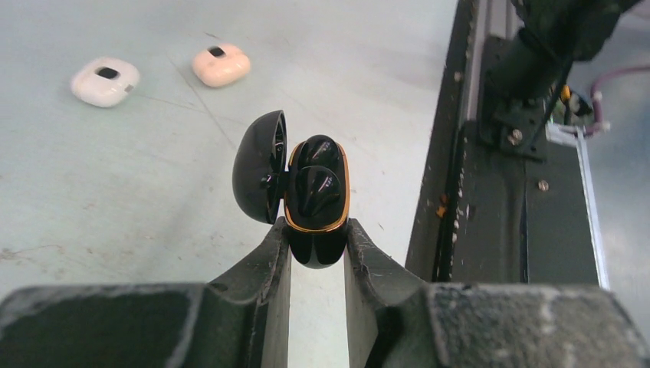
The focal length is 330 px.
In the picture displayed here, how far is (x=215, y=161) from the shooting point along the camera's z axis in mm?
285

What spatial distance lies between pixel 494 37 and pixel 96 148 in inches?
18.66

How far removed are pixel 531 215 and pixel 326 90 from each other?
0.229 meters

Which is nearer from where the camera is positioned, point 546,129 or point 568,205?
point 568,205

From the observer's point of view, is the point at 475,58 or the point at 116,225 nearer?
the point at 116,225

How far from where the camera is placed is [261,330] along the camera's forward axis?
0.064m

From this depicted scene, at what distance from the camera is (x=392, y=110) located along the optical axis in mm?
348

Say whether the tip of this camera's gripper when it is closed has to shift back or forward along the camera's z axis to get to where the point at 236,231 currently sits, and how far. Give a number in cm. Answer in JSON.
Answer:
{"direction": "forward", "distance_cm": 10.4}

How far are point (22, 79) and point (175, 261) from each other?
248 millimetres

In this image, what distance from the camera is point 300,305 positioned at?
9.04 inches

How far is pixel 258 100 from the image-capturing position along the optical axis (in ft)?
1.085

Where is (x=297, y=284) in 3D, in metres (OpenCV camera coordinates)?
(-0.022, 0.072, 0.237)

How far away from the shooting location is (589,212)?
300mm

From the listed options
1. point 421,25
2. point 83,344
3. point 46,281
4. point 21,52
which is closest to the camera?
point 83,344

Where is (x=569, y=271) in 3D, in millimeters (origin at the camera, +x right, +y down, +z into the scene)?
(196, 70, 264)

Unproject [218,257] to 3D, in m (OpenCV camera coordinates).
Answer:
(-0.080, 0.053, 0.241)

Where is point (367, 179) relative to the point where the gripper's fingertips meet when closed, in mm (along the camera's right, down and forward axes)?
(38, -22, 146)

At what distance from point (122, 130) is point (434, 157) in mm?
294

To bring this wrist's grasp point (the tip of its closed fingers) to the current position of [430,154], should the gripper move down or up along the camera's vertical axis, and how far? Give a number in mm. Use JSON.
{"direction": "up", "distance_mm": 48}

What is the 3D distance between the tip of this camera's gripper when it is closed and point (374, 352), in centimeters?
8.8

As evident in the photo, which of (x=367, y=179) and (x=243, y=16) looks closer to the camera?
(x=367, y=179)

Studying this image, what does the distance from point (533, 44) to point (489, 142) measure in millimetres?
99

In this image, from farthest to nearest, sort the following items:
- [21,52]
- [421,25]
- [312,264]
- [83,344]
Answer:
1. [421,25]
2. [21,52]
3. [312,264]
4. [83,344]

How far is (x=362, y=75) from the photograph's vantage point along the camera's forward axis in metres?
0.371

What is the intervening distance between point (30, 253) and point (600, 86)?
23.92 inches

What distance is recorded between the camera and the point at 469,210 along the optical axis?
0.942 ft

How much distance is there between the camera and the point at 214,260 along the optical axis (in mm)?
239
